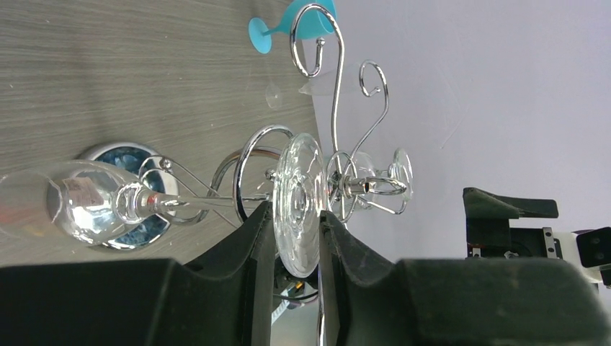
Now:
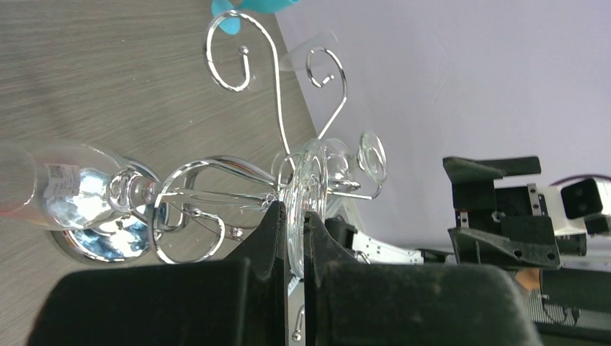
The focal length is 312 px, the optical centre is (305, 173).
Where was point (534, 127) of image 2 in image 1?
[537, 184]
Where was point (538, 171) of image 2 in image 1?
[555, 215]
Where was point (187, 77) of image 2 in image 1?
[216, 83]
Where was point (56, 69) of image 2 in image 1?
[100, 49]
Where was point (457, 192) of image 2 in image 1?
[471, 227]
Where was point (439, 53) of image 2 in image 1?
[454, 102]
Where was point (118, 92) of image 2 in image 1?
[151, 82]
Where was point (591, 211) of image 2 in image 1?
[609, 261]
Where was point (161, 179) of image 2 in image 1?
[176, 176]
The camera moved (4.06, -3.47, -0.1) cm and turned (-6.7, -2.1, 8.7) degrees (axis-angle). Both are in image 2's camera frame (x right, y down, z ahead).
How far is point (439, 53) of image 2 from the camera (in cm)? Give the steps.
In image 1: (454, 102)
Lens distortion: small
Corrected for the turn = (454, 102) rotated by (6.7, 2.1, -8.7) degrees = (458, 37)
Parallax in x = 458 − 439 = 19 px
Pixels from centre = 458 − 305 = 153 px
Depth = (focal length × move right − pixels from centre × move ahead) ÷ parallax = (312 × 4.06 − 153 × (-0.1)) ÷ 19 = (1266.72 − (-15.3)) ÷ 19 = 1282.02 ÷ 19 = 67.5 cm
